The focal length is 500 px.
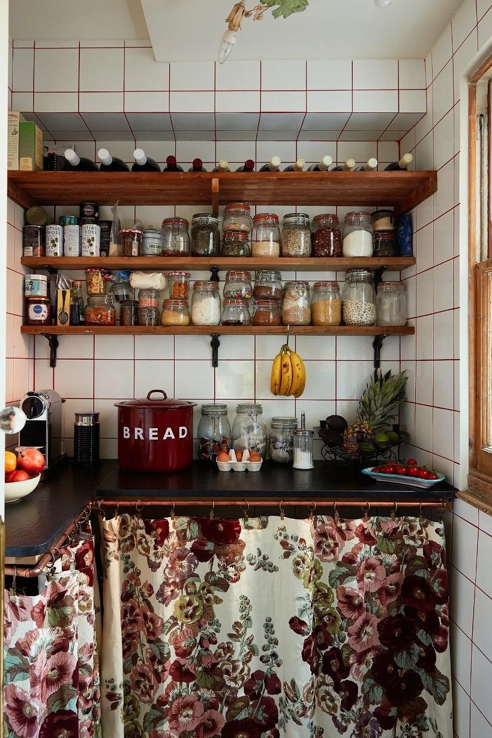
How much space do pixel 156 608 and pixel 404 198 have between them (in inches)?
74.5

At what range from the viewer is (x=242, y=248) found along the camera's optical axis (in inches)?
83.0

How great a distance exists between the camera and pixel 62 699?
133cm

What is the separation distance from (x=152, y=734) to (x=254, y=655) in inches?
16.2

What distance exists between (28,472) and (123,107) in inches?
57.5

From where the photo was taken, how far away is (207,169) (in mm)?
2288

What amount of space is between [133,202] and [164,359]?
0.72 meters

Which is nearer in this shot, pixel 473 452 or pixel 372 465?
pixel 473 452

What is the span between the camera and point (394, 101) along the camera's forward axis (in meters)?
2.01

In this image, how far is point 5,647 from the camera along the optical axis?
1184mm

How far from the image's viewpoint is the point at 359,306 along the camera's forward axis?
2.13 meters

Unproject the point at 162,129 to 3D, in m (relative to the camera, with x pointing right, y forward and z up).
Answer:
(-0.36, 2.17, 1.04)

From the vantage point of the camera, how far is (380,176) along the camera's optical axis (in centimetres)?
196

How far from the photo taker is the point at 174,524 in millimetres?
1716

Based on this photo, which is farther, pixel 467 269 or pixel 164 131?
pixel 164 131

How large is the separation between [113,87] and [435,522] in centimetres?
206

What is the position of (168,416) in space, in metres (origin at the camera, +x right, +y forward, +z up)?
(-0.30, 1.96, -0.18)

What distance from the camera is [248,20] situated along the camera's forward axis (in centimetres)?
174

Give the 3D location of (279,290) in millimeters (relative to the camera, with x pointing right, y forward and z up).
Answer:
(145, 2181, 339)

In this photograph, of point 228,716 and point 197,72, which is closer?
point 228,716

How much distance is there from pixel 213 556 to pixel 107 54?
198 centimetres
